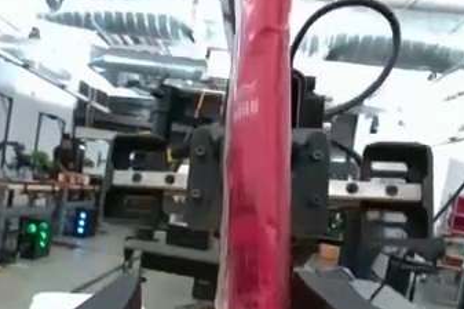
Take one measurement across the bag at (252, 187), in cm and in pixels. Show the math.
Actual size ≈ 1.6 cm
Edge pixels: (223, 187), (291, 188)
Size in the image = √((291 − 223)² + (188 − 187)²) = 68 px
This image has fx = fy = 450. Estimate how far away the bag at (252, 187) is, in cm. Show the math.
Distance from the camera = focal length × actual size / size in the image = 450 × 1.6 / 68 = 10.6 cm
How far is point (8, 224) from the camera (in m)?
4.885
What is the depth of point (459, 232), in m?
5.197
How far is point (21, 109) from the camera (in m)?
5.344
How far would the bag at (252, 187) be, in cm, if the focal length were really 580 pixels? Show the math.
Distance from the camera = focal length × actual size / size in the image = 580 × 1.6 / 68 = 13.6 cm
